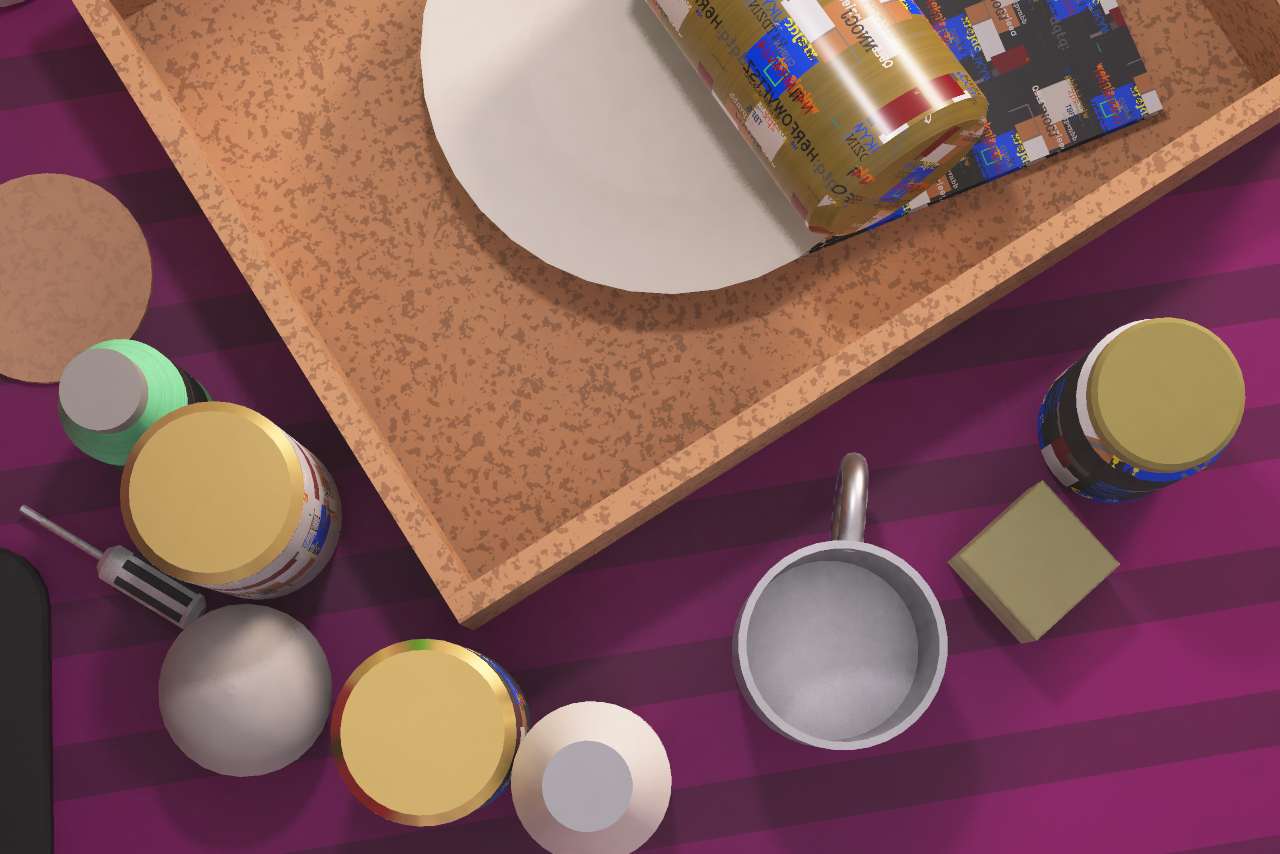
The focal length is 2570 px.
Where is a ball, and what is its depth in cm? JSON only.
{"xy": [245, 690], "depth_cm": 96.4}
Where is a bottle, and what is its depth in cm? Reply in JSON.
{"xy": [120, 397], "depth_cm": 93.1}
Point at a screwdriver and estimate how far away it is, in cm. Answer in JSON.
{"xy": [137, 578], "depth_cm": 102.0}
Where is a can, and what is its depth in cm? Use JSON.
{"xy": [428, 731], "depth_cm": 90.7}
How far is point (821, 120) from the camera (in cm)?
94.5
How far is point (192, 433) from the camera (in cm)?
91.9
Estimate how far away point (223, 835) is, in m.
1.024
